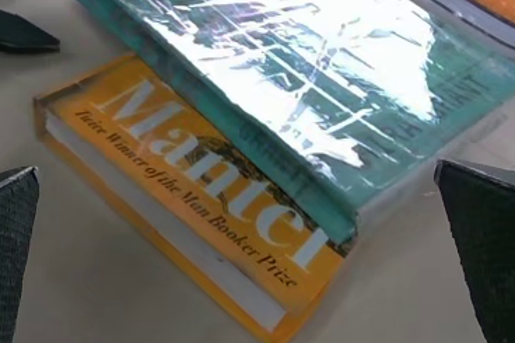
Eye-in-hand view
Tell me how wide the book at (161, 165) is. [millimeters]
I'd estimate 58 millimeters.
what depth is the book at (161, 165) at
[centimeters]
It's about 24.4 centimeters away.
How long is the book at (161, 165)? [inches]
About 5.9 inches, I think.
